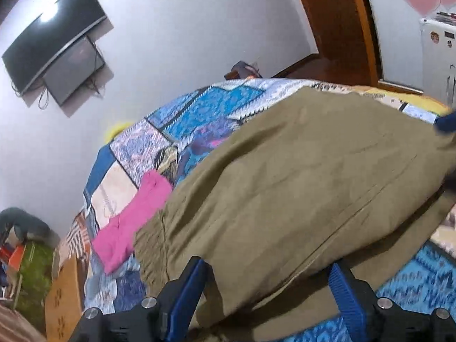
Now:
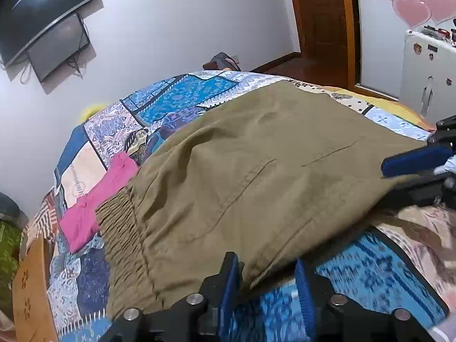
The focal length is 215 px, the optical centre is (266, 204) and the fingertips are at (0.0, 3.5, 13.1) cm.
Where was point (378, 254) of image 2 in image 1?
[439, 271]
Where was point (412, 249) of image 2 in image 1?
out of view
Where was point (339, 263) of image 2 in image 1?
[403, 285]
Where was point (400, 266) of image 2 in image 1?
out of view
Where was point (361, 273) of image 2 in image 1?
[424, 293]
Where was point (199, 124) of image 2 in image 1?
[233, 138]
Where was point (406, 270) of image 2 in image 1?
out of view
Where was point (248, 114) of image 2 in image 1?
[284, 123]
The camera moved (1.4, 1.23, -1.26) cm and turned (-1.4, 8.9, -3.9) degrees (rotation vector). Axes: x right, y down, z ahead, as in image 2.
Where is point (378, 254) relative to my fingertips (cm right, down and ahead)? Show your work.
Match in image 1: (439, 271)
Lens distortion: too large to triangulate
Depth ~ 12.4 cm
Right of the camera ~ 7.3 cm
Down from the camera ~ 3.2 cm
From the fingertips = (right, down, depth) - fingertips = (7.3, 3.2, 12.4) - (0.0, 3.5, 13.1) = (7.3, -0.3, -0.7) cm
Between the fingers? no
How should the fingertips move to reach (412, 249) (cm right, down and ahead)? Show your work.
Match in image 1: out of view, so can't triangulate
Depth ~ 12.4 cm
Right of the camera ~ 10.3 cm
Down from the camera ~ 3.2 cm
From the fingertips = (right, down, depth) - fingertips = (10.3, 3.2, 12.4) - (0.0, 3.5, 13.1) = (10.3, -0.3, -0.7) cm
Between the fingers? no
